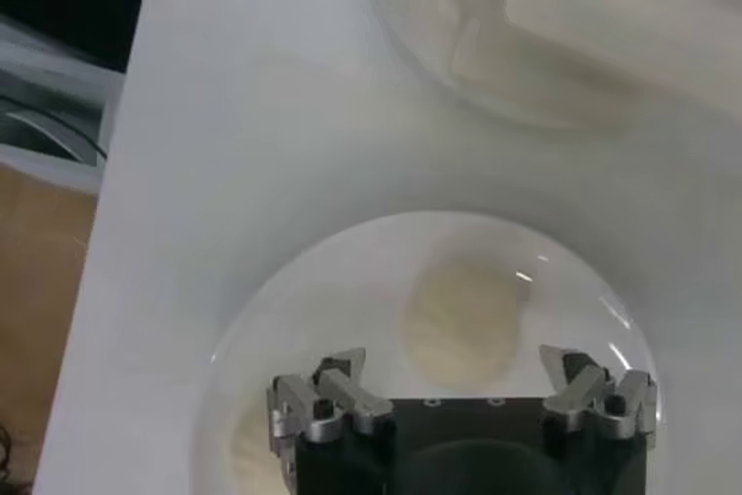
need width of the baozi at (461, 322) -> approximately 3.1 inches
